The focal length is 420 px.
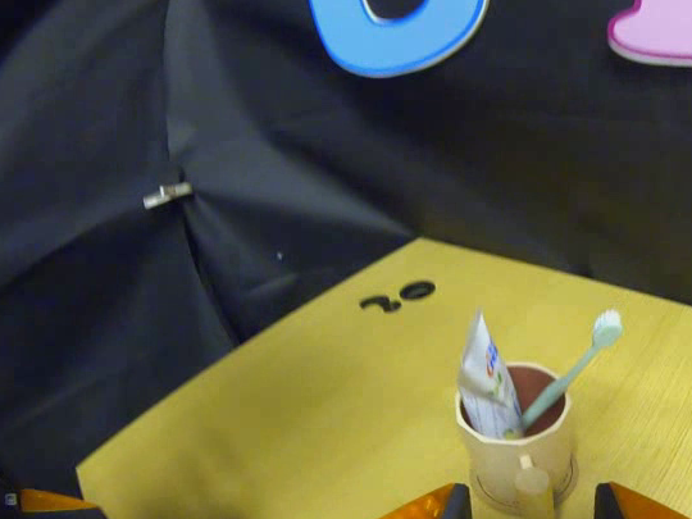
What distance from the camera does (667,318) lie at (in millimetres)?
338

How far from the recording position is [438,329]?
0.479 metres

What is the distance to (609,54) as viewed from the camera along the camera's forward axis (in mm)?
251

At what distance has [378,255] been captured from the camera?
30.37 inches

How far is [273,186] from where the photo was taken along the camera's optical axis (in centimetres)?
77.0

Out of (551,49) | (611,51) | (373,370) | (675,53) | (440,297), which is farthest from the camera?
(440,297)

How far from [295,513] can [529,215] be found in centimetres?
45.2

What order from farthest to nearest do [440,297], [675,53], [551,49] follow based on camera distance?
[440,297]
[551,49]
[675,53]

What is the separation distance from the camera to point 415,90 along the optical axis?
0.444m

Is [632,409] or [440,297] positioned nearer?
[632,409]

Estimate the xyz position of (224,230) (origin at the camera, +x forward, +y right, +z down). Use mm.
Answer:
(810, -251, -69)

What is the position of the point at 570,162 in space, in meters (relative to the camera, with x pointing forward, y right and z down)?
(0.357, 0.213, -0.117)

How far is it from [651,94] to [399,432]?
0.410 metres

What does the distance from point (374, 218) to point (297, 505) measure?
1.772 ft

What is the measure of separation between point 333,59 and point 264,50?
17.1 cm

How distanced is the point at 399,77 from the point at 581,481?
501 mm

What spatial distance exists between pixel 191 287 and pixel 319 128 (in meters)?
0.390

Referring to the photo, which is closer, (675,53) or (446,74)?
(675,53)

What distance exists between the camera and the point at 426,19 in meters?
0.358

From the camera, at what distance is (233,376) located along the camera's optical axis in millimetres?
508

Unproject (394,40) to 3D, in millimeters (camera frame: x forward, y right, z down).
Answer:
(405, 23, -275)

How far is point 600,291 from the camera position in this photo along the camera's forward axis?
42.7cm
